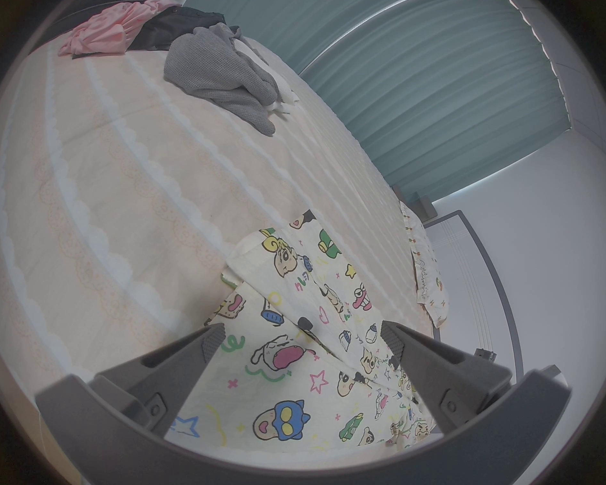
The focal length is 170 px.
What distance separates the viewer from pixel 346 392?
0.490 feet

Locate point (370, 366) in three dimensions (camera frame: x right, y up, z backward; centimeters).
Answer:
(10.0, -18.2, -19.9)

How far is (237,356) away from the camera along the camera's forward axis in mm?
100

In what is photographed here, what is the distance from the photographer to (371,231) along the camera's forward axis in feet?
1.429

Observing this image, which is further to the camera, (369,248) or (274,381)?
(369,248)

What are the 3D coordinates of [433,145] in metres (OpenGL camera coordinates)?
(1.100, 0.821, -1.055)

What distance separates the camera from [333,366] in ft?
0.499

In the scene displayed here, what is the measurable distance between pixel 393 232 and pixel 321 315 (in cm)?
59.7

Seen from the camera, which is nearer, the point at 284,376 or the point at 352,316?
the point at 284,376

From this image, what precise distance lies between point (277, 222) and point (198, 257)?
10.3 cm

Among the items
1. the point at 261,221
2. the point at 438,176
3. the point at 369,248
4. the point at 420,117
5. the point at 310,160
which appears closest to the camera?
the point at 261,221

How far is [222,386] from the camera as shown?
82 mm

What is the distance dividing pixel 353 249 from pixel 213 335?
0.936 ft

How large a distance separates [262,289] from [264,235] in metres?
0.053

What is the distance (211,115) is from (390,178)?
5.248ft

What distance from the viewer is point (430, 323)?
2.237 ft

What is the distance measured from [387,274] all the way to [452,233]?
1.135 m

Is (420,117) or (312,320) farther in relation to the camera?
(420,117)

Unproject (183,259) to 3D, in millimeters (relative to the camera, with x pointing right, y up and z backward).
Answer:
(-97, -14, -117)

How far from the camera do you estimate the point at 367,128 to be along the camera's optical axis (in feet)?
3.763

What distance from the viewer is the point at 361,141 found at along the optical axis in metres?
1.241

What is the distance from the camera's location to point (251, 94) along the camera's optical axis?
0.729 ft

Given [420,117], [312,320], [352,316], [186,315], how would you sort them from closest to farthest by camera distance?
1. [186,315]
2. [312,320]
3. [352,316]
4. [420,117]
